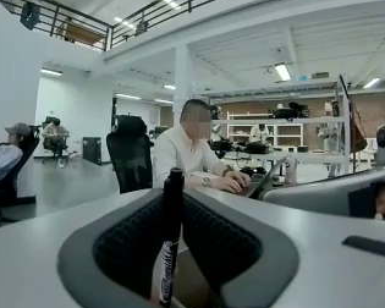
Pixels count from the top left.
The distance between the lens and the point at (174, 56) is 10.2 feet.
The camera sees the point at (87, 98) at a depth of 14.4 feet.
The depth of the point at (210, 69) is 13.2 feet.
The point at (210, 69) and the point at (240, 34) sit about 6.4 feet from each other.
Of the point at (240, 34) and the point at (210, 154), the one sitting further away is the point at (240, 34).
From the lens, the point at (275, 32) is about 8.0 feet away.
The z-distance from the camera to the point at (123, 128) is 4.4 feet.
